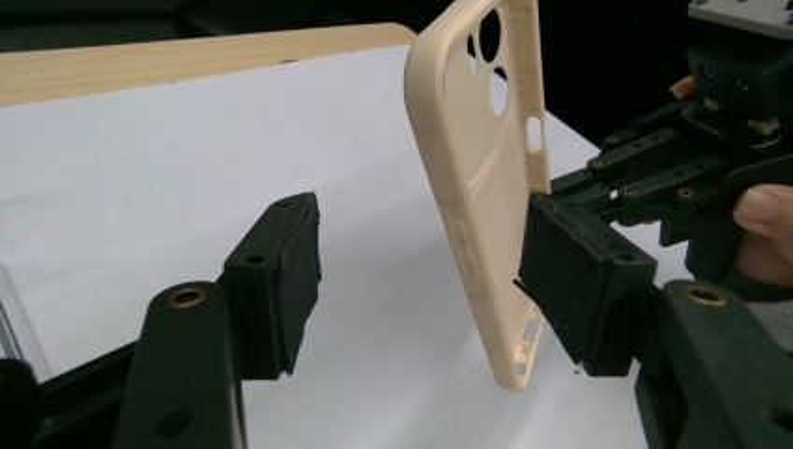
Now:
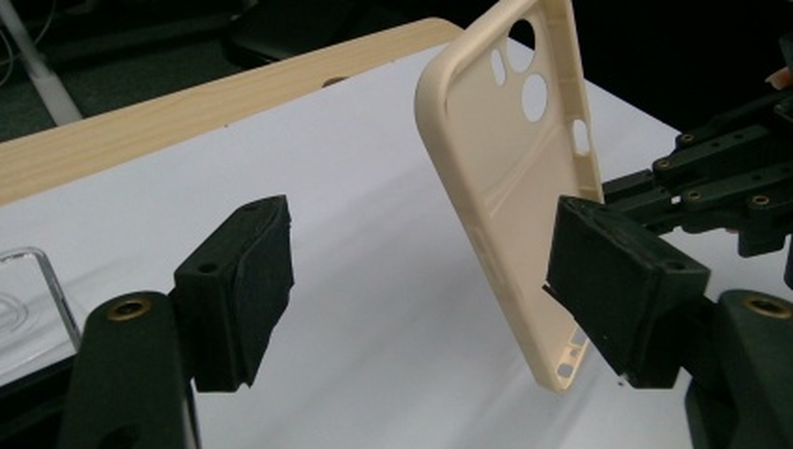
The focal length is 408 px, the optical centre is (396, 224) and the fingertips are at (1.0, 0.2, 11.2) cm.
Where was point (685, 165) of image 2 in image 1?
[615, 164]
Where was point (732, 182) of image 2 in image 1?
[659, 177]
